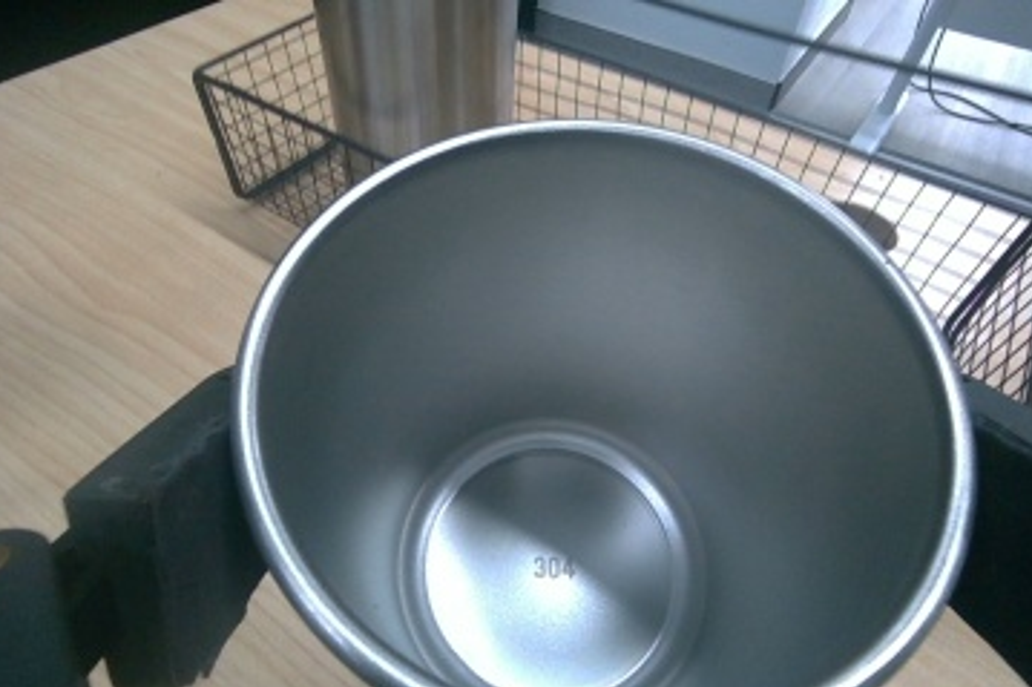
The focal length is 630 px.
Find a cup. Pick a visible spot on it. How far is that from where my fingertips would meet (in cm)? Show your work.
Where the fingertips would meet: pixel (574, 380), depth ≈ 11.2 cm
Cup: pixel (607, 418), depth ≈ 12.1 cm
Ahead = object depth - fingertip depth = 12.1 - 11.2 = 0.9 cm
Right of the fingertips ≈ 0.7 cm
Down from the fingertips ≈ 0.8 cm
Distance = sqrt(ahead^2 + right^2 + down^2) = sqrt(0.9^2 + 0.7^2 + 0.8^2) = 1.4 cm
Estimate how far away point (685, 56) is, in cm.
179.7
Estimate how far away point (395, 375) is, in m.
0.096
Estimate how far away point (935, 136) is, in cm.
166.9
